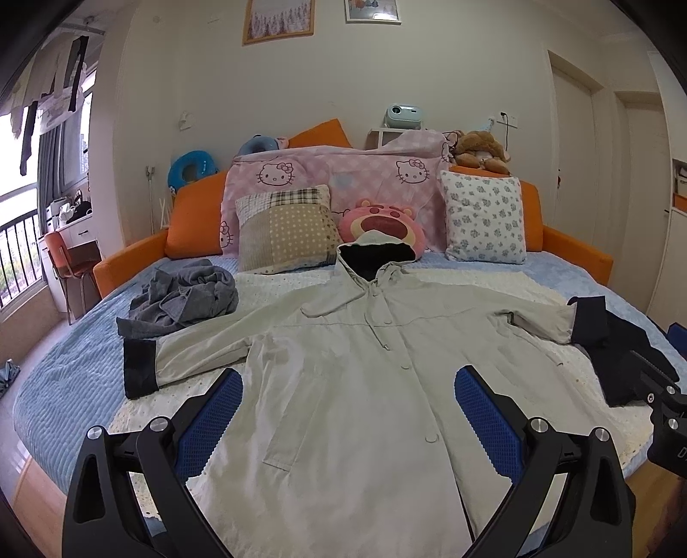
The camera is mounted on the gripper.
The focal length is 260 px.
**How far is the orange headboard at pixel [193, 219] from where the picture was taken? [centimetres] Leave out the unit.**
108.5

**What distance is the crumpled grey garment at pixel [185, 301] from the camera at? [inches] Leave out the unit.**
23.7

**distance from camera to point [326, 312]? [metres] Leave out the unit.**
0.608

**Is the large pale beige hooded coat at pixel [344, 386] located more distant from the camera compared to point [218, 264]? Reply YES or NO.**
NO.

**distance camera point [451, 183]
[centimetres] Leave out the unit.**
101.0

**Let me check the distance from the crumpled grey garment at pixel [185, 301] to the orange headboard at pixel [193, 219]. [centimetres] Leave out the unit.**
69.2

